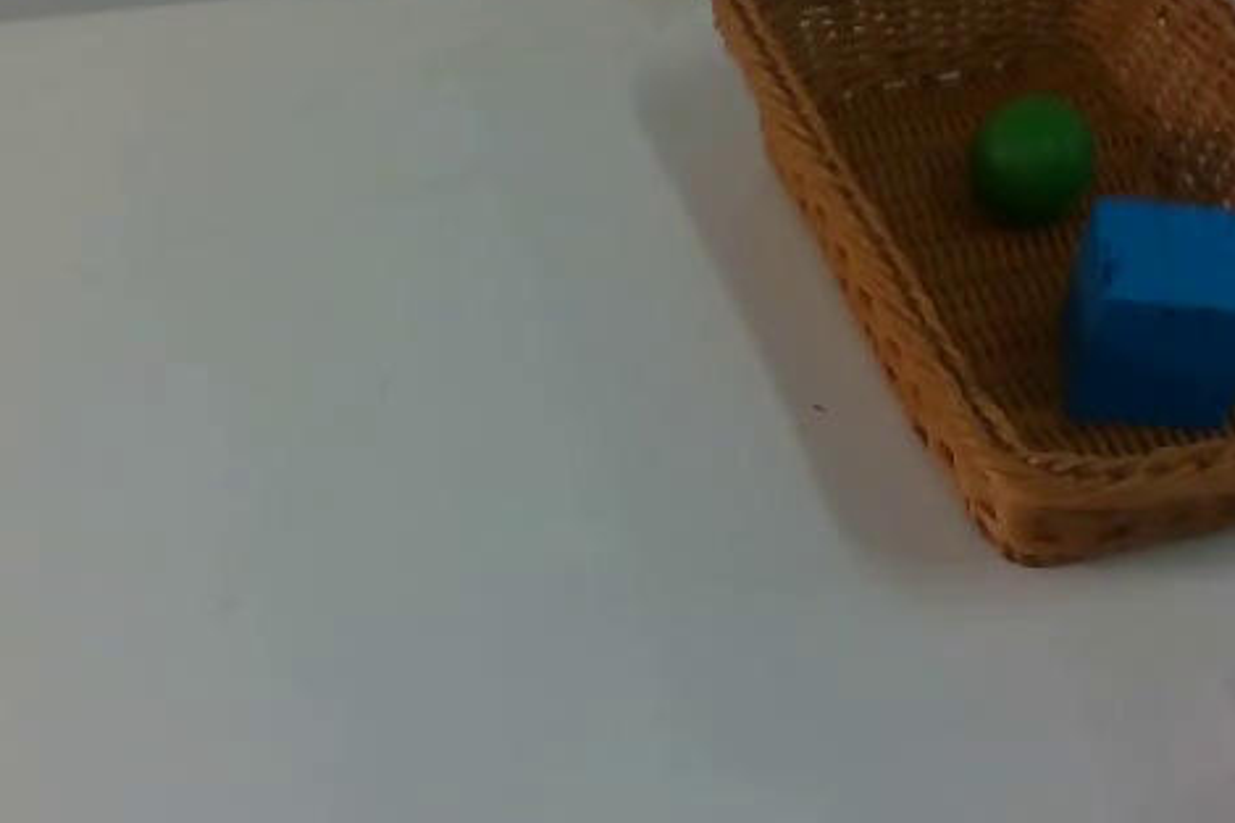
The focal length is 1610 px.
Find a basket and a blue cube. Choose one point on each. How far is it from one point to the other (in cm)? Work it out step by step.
Basket: pixel (897, 295), depth: about 50.1 cm
Blue cube: pixel (1160, 306), depth: about 48.9 cm
Gap in the image plane: about 7.6 cm
Depth gap = 50.1 - 48.9 = 1.2 cm
Distance = sqrt(gap in the image plane^2 + depth gap^2) = sqrt(7.6^2 + 1.2^2) = 7.7 cm
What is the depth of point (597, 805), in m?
0.457
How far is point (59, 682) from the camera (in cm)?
48.8
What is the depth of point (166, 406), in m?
0.566
